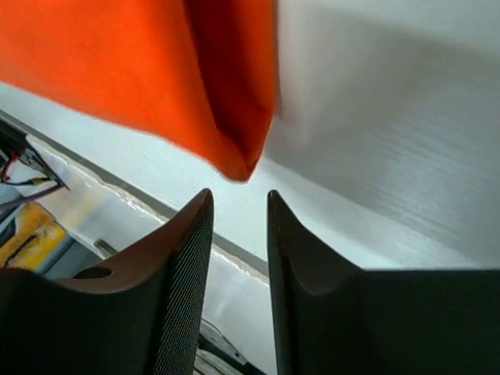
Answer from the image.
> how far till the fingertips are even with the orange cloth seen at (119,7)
1.2 centimeters
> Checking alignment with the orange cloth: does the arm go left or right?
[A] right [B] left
B
